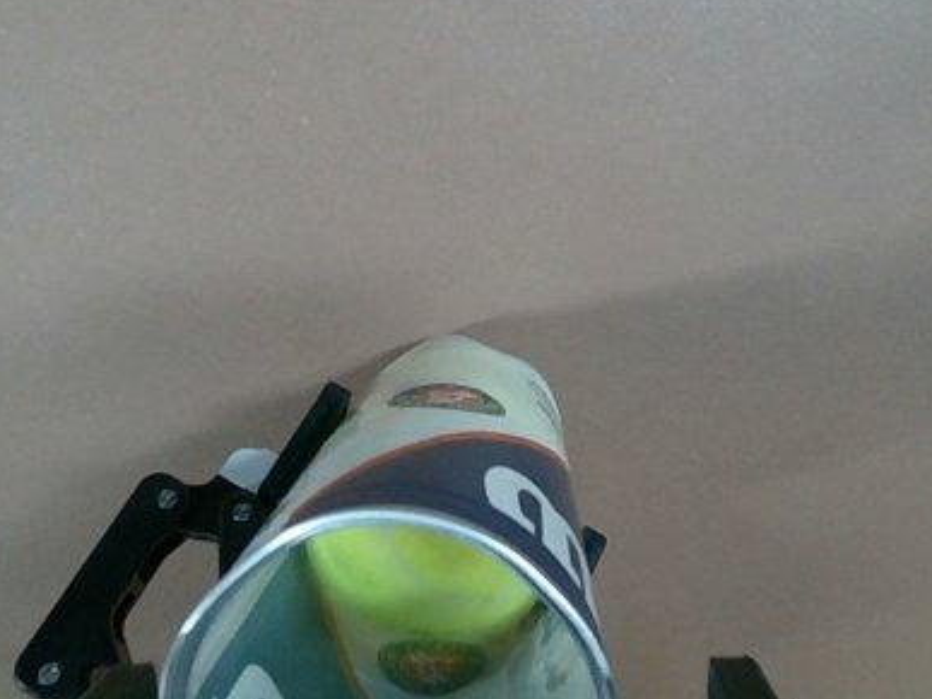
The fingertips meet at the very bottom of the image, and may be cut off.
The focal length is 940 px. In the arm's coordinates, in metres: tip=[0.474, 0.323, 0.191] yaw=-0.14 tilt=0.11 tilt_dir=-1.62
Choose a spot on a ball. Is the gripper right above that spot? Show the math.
Ball: at (422, 574)
Going straight down, the gripper lands at: (446, 538)
Offset right in the image ≈ -0.007 m
Offset up in the image ≈ -0.010 m
Image right, in the arm's axes = (cos(yaw), sin(yaw)) = (cos(-0.14), sin(-0.14)) = (0.990, -0.140)
Image up, in the arm's axes = (-sin(yaw), cos(yaw)) = (0.140, 0.990)
Move = offset right · image right + offset up · image up = -0.007 · (0.990, -0.140) + (-0.010) · (0.140, 0.990) = (-0.008, -0.009) m
Goal = tip + move = (0.474, 0.323) + (-0.008, -0.009) = (0.466, 0.314) m
Distance to move = √((-0.008)² + (-0.009)²) = 0.012 m
Lined up (within 0.02 m)? 0.012 < 0.02, so yes
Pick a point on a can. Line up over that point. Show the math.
Can: at (446, 476)
Going straight down, the gripper lands at: (446, 538)
Offset right in the image ≈ 0.002 m
Offset up in the image ≈ 0.033 m
Image right, in the arm's axes = (cos(yaw), sin(yaw)) = (cos(-0.14), sin(-0.14)) = (0.990, -0.140)
Image up, in the arm's axes = (-sin(yaw), cos(yaw)) = (0.140, 0.990)
Move = offset right · image right + offset up · image up = 0.002 · (0.990, -0.140) + 0.033 · (0.140, 0.990) = (0.007, 0.032) m
Goal = tip + move = (0.474, 0.323) + (0.007, 0.032) = (0.481, 0.355) m
Distance to move = √(0.007² + 0.032²) = 0.033 m
Lined up already (within 0.02 m)? 0.033 ≥ 0.02, so no
